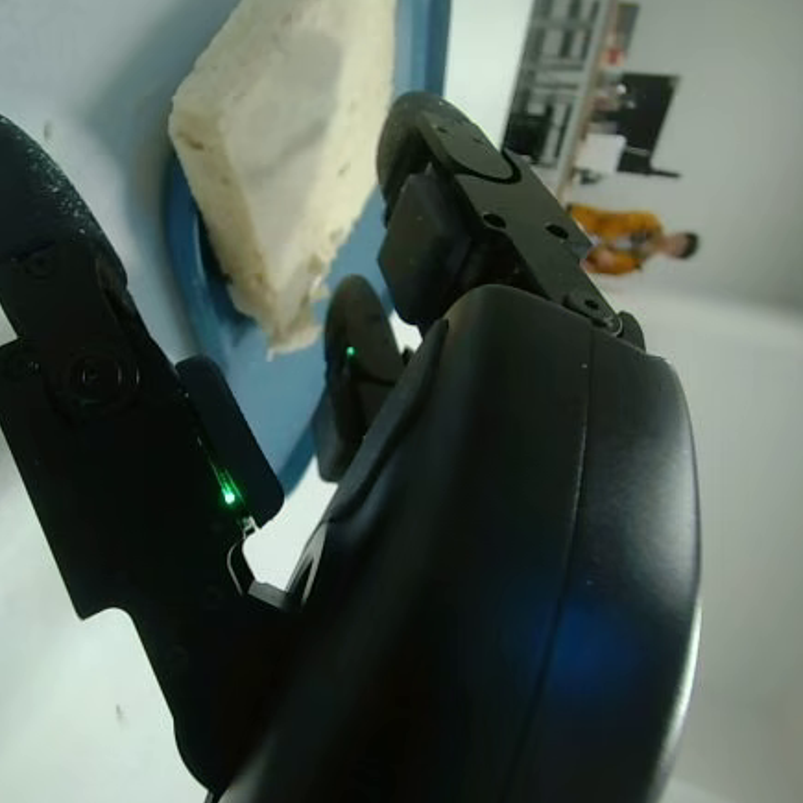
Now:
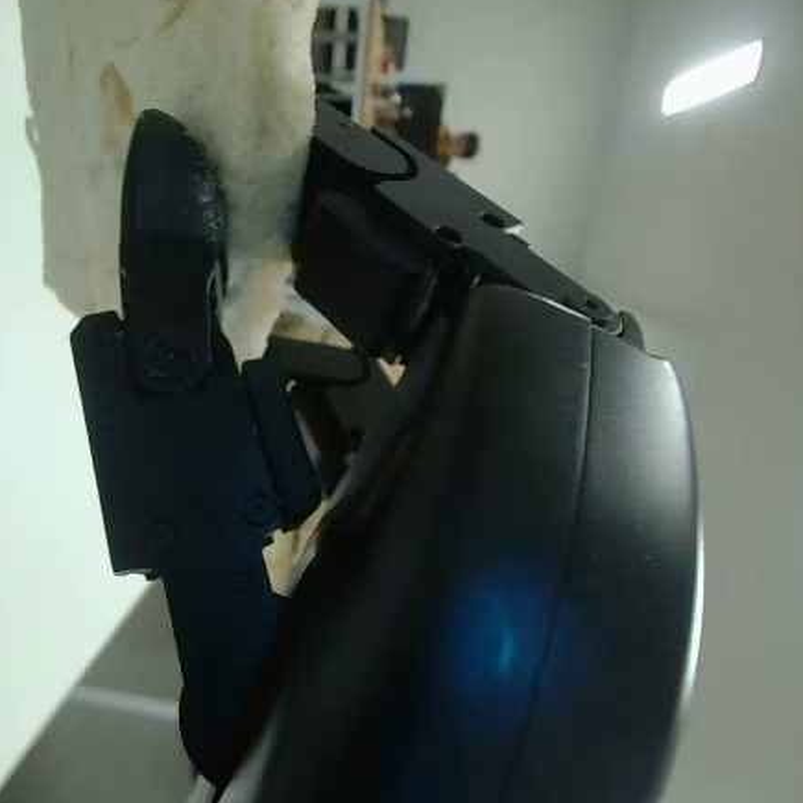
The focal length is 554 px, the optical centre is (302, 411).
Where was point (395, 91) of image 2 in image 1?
[620, 81]
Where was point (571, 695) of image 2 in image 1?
on the gripper
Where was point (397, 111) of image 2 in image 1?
[619, 102]
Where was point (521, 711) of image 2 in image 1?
on the gripper
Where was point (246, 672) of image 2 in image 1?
on the gripper
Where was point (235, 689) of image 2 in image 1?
on the gripper
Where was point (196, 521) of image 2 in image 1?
on the gripper
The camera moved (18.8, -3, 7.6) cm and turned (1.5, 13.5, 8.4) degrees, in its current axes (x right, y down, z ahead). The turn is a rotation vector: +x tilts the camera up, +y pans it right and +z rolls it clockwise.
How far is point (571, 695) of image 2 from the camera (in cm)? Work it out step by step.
Match in image 1: it moves with the camera, so can't triangulate
Depth ≈ 5.3 cm
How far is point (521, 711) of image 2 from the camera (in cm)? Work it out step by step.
Match in image 1: it moves with the camera, so can't triangulate
Depth ≈ 5.2 cm
